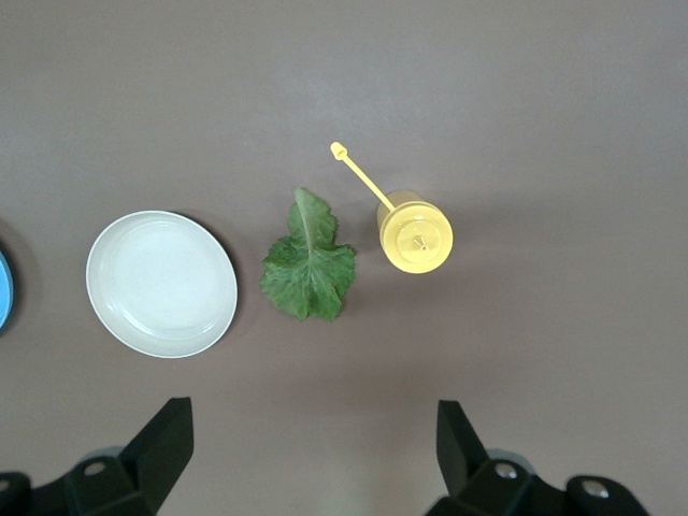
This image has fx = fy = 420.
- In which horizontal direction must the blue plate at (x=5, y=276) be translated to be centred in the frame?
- Right
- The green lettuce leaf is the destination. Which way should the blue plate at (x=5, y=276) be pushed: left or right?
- Right
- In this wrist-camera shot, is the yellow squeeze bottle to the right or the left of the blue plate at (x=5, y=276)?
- Right
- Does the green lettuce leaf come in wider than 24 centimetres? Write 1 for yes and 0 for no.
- 0
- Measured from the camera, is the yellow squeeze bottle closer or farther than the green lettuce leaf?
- Closer
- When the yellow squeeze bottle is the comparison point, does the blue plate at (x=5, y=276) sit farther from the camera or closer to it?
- Farther
